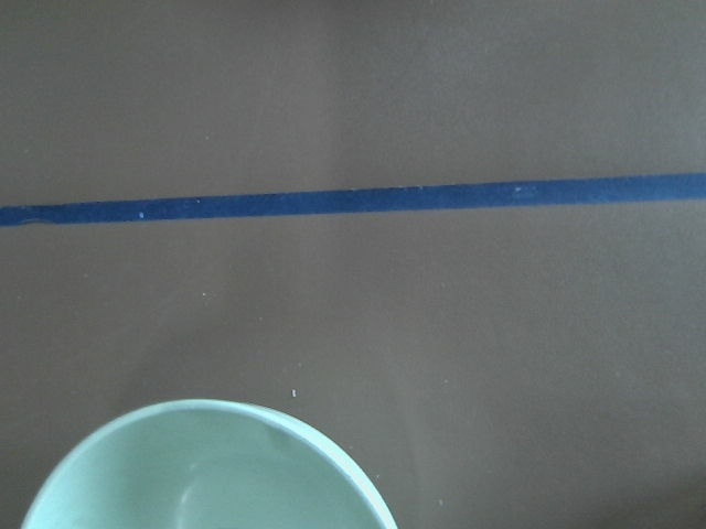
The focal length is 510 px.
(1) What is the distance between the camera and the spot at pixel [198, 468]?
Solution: About 0.202 m.
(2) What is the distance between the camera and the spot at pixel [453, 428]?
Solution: About 0.197 m.
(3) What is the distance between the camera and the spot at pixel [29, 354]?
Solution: About 0.232 m.
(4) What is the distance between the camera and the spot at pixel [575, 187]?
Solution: About 0.198 m.
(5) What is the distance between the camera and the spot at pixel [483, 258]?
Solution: About 0.201 m.
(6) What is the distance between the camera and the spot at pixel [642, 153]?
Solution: About 0.195 m.
